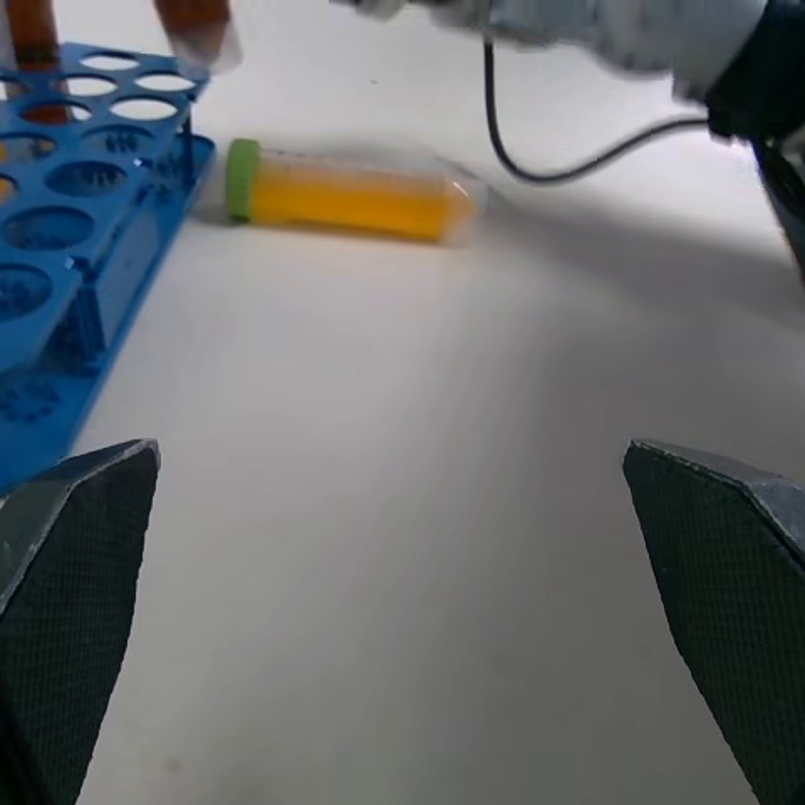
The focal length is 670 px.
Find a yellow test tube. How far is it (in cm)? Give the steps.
Pixel: (279, 188)
Opposite edges: (226, 176), (472, 219)
Size in the image = sqrt((472 - 226)**2 + (219 - 176)**2) = 250 px
Physical size ~ 11.4 cm
Depth = focal length * physical size / size in the image = 670 * 11.4 / 250 = 30.6 cm
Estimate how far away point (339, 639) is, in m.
0.163
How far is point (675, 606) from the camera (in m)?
0.088
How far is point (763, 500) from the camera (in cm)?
7.1
